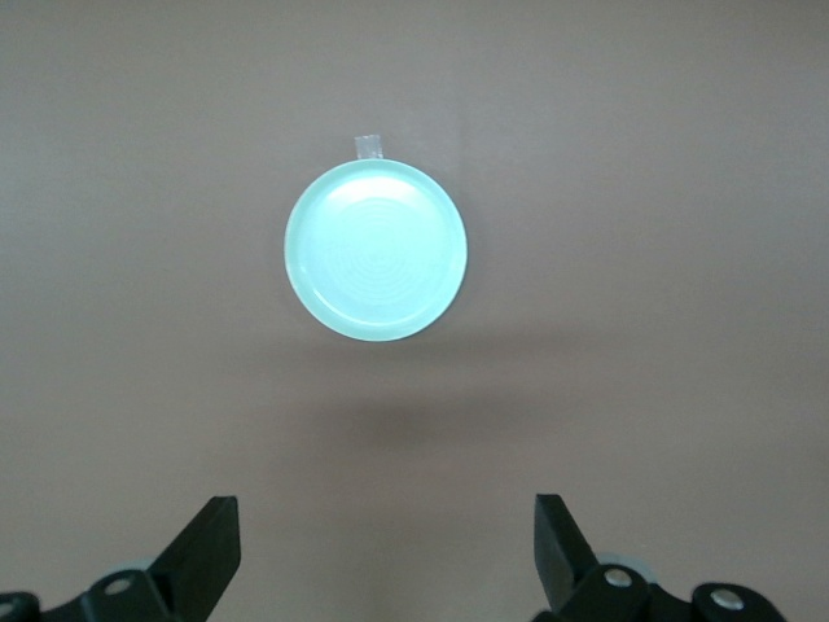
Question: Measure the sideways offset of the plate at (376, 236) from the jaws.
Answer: Just about 0.034 m left.

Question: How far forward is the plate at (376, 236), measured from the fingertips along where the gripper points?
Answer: Roughly 0.368 m.

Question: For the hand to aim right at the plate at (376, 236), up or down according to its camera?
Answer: Camera frame says up.

